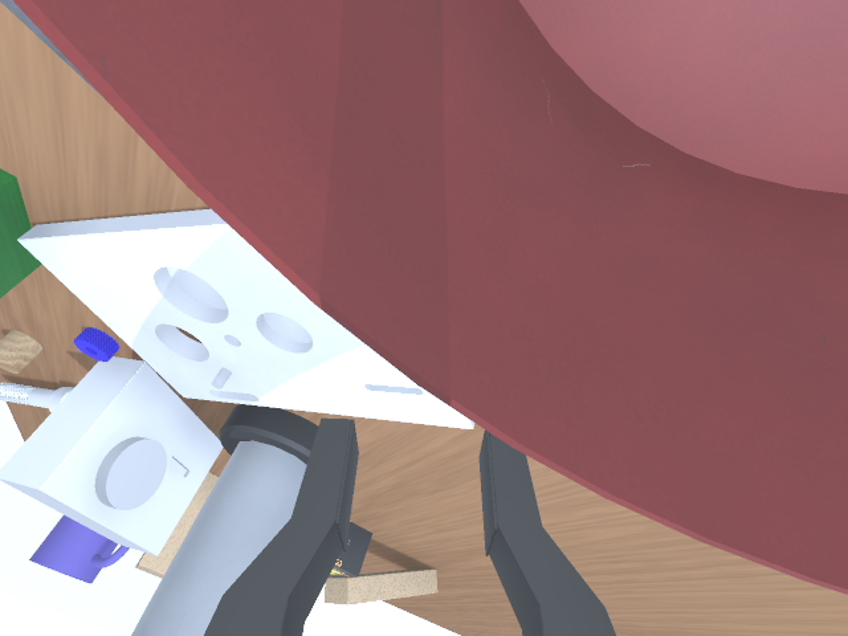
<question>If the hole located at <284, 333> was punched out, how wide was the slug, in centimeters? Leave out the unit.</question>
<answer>2.9</answer>
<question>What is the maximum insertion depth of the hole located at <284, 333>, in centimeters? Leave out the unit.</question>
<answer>0.7</answer>
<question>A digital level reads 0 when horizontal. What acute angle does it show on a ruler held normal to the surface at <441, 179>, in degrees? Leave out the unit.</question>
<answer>2</answer>
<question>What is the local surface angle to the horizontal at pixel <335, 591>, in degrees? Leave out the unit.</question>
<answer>66</answer>
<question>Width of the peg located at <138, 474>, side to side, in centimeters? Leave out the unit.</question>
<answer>4.6</answer>
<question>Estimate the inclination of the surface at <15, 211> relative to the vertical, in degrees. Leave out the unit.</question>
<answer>0</answer>
